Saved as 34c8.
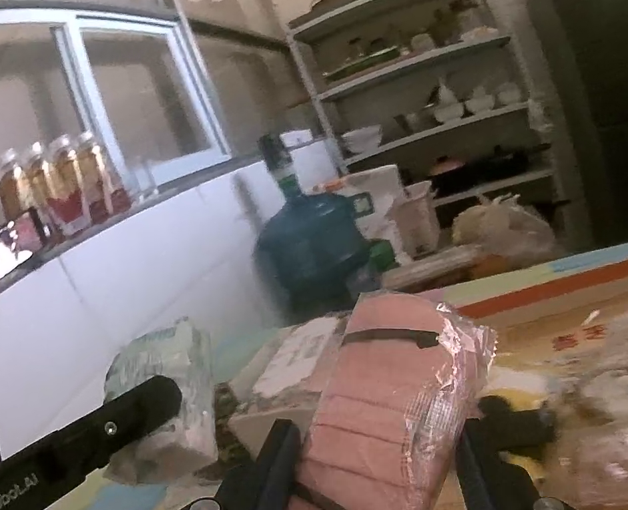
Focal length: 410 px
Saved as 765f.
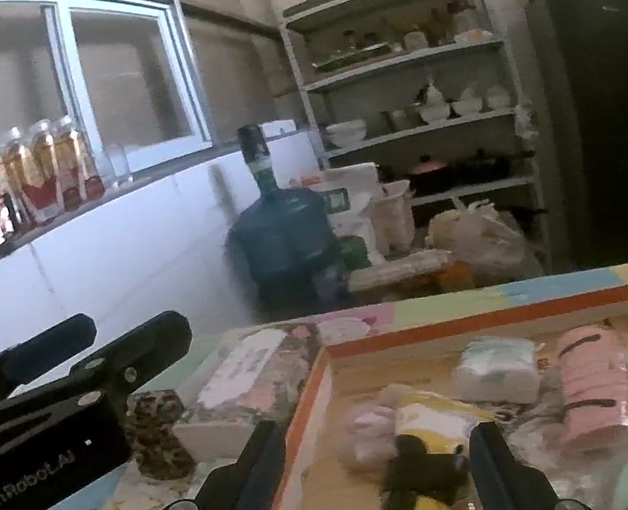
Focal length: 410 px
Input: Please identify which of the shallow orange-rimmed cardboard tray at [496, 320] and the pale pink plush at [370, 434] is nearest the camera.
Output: The nearer one is the pale pink plush.
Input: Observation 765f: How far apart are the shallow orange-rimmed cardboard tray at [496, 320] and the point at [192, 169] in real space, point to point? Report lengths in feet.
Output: Approximately 3.0 ft.
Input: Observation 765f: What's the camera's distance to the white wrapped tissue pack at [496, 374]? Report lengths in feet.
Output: Roughly 0.7 ft from the viewpoint.
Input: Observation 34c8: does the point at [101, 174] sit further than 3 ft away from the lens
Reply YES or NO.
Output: NO
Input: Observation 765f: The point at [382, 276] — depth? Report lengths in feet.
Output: Somewhere near 3.4 ft.
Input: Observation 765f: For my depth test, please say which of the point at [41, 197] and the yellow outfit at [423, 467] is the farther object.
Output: The point at [41, 197] is further away.
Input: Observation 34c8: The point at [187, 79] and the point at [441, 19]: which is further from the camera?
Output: The point at [441, 19], I'd say.
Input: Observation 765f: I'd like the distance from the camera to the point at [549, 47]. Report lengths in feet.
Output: 4.8 ft or so.
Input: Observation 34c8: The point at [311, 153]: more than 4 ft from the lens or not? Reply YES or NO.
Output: YES
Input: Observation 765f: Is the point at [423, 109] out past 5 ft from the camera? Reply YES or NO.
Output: YES
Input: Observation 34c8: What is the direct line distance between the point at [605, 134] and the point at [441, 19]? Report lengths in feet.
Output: The distance is about 3.5 ft.
